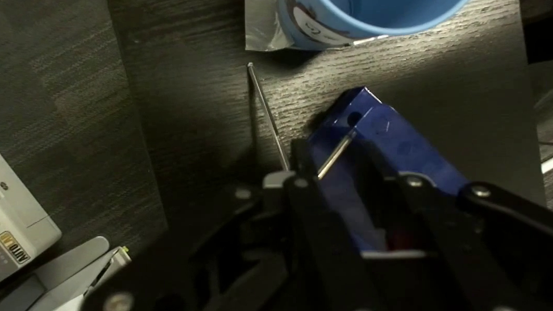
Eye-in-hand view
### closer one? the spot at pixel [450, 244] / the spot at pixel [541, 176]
The spot at pixel [450, 244]

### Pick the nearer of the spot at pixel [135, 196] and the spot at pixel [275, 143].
The spot at pixel [275, 143]

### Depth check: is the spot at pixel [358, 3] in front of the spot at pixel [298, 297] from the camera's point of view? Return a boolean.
False

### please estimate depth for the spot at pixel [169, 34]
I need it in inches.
About 11.1 in

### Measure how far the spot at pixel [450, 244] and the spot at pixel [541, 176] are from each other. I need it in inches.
About 12.3 in

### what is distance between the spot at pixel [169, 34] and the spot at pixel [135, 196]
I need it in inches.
About 44.0 in

